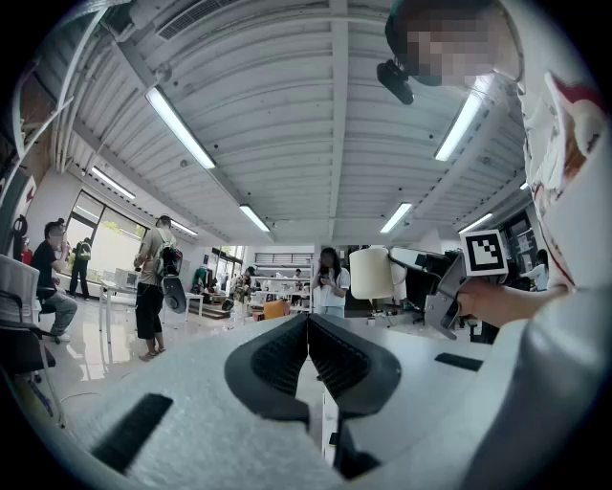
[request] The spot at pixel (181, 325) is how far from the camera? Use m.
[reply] 2.549 meters
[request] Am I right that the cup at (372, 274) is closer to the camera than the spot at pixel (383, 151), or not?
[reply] yes
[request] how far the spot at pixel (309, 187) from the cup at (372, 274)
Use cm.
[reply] 259.6 centimeters
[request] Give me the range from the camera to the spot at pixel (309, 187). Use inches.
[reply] 101.7 inches
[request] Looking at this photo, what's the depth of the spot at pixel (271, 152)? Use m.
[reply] 1.852 meters
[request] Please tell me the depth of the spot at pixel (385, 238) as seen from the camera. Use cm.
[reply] 459.4 centimeters
